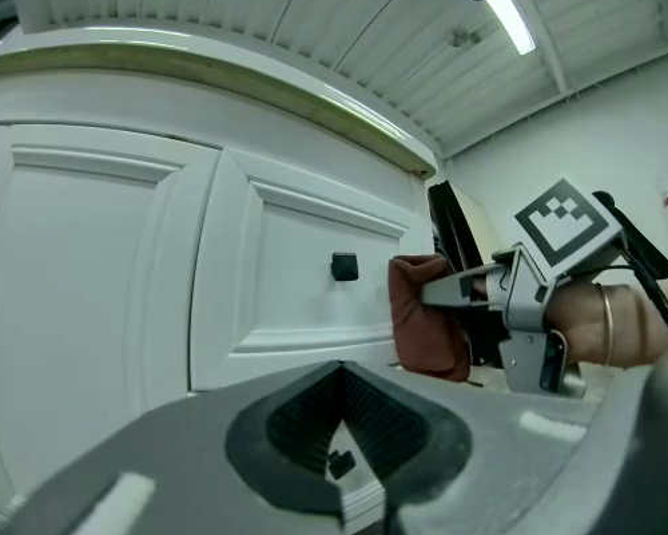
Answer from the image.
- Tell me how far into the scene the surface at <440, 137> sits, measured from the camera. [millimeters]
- 2416 millimeters.
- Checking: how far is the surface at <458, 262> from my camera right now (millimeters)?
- 1670 millimeters.
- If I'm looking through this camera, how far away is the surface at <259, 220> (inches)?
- 7.2 inches.
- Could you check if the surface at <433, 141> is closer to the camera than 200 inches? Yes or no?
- Yes.
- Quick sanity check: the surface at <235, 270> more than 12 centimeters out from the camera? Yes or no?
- Yes.
